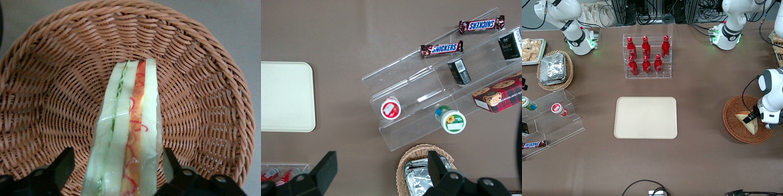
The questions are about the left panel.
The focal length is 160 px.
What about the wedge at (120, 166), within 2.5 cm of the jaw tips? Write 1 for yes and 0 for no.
0
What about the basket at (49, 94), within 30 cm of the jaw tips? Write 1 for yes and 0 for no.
1
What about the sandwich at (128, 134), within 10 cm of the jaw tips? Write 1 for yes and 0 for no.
1
